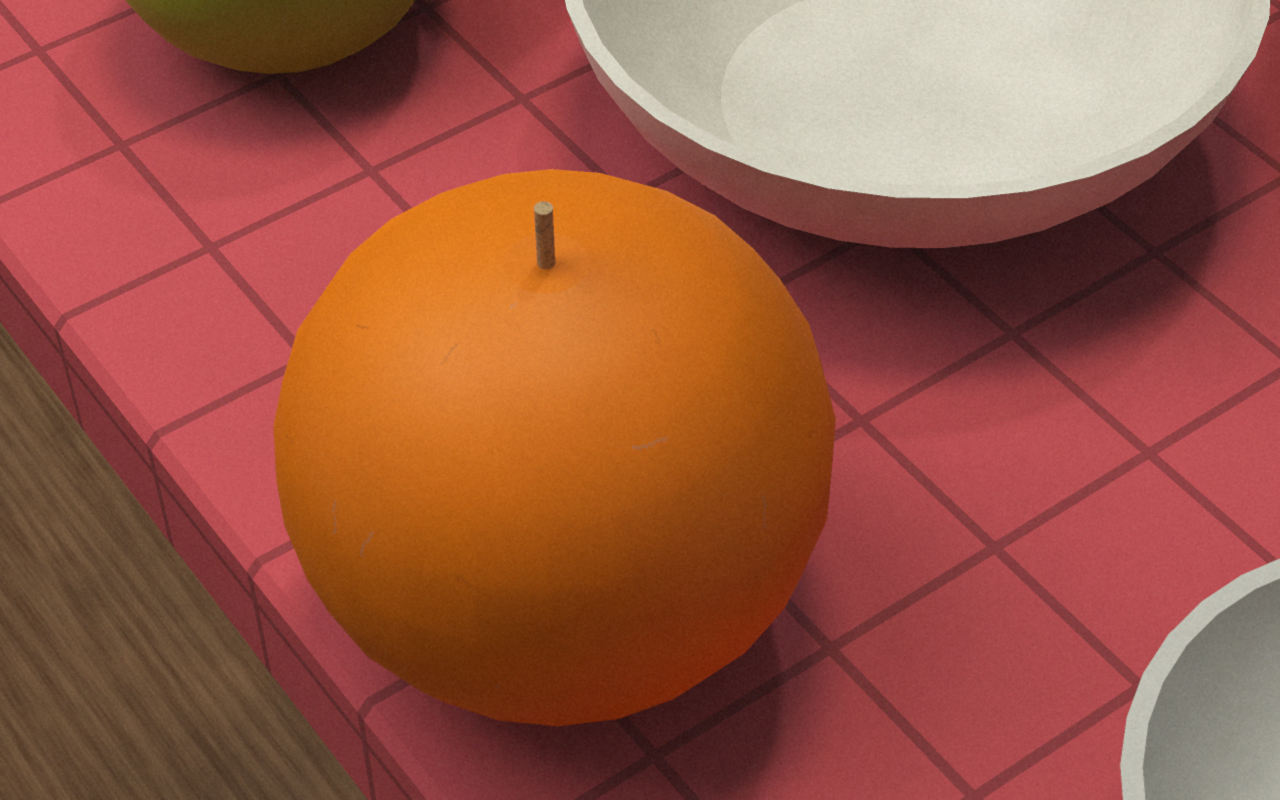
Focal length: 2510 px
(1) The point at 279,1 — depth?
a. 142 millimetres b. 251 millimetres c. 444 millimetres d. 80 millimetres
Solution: c
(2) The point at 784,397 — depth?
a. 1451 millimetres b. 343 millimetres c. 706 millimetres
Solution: b
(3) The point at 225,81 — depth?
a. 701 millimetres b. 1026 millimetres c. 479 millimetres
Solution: c
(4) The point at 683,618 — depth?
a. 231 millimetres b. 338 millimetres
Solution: b
